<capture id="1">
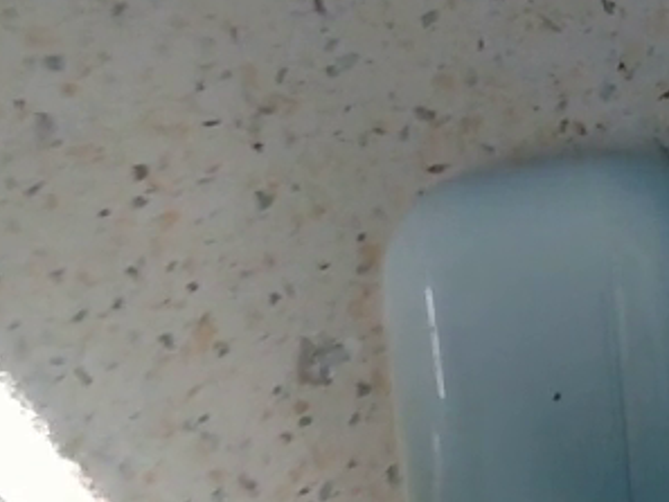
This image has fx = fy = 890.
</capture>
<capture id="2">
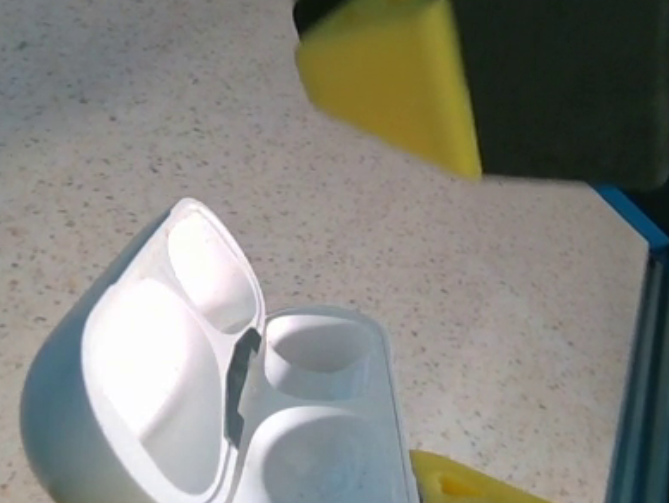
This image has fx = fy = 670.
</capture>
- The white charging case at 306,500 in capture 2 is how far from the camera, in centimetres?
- Roughly 6.8 cm.
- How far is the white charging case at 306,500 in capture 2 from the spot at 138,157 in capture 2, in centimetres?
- Roughly 30.9 cm.
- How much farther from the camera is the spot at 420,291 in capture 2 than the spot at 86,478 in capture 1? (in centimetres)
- 27.7 cm.
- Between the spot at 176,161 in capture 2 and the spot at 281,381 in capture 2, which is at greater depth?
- The spot at 176,161 in capture 2.
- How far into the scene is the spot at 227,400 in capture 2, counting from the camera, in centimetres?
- Roughly 7.6 cm.
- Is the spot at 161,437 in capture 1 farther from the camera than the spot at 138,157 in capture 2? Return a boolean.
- False
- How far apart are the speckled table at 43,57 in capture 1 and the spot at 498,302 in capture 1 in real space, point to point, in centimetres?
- Roughly 8.2 cm.
